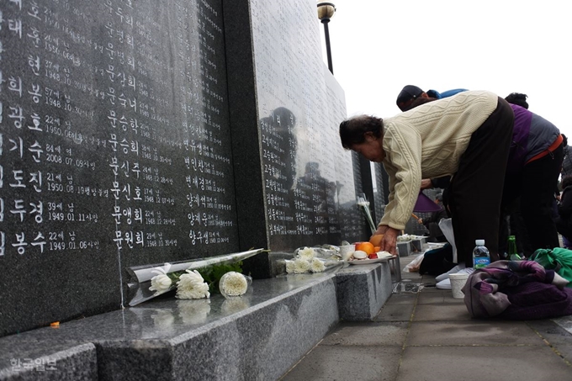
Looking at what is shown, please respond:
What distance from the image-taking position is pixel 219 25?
3.71 meters

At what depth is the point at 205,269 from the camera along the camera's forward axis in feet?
8.36

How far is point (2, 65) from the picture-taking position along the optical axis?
168 centimetres

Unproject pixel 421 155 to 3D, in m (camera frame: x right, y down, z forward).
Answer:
(1.13, -0.29, 3.68)

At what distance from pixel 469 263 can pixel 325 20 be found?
7982 mm

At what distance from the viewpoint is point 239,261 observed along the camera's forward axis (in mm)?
2904

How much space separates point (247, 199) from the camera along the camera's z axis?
3.48 m

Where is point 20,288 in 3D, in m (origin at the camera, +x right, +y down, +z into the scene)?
(-0.98, 0.36, 1.63)

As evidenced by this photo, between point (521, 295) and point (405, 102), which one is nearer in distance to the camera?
point (521, 295)

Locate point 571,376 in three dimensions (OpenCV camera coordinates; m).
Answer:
(1.03, 0.67, 1.59)

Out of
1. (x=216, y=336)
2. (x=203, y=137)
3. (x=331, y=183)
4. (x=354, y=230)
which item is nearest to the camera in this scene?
(x=216, y=336)

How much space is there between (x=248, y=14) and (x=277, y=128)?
1.01 m

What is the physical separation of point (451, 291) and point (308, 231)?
4.90 ft

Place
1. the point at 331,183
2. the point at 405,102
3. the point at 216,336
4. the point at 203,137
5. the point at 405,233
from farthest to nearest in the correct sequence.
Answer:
1. the point at 405,233
2. the point at 331,183
3. the point at 405,102
4. the point at 203,137
5. the point at 216,336

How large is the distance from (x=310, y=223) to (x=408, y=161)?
1.56 meters

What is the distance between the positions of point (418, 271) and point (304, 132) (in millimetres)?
2451

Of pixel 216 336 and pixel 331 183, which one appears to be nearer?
pixel 216 336

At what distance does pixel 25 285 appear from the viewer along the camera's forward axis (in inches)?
64.9

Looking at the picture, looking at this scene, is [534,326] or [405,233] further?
[405,233]

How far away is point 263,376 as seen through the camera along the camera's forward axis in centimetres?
173

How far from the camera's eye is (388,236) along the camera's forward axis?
362cm

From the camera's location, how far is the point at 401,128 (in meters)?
3.59

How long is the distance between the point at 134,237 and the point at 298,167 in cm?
256
